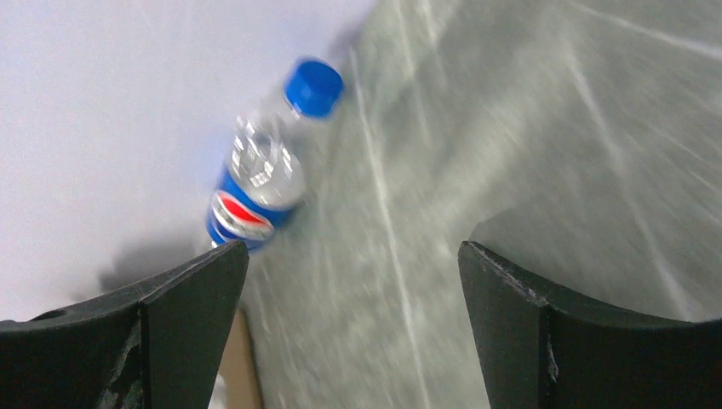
Input: Which is closer: the point at [113, 121], the point at [489, 210]?
Output: point at [489, 210]
Input: Who is nearer to the camera, the blue-labelled bottle at [255, 192] or the point at [621, 235]?
Output: point at [621, 235]
Input: Could you estimate how far the back wall at [102, 102] is from the camera? Measure in metres. Digits only.
Output: 0.206
Input: Find the distance between the point at [274, 348] and the camera. Measure in metres. Digits only.
Output: 0.360
Input: Find out if the point at [36, 87] is farther than 0.27 meters from the camera
Answer yes or no.
Output: no
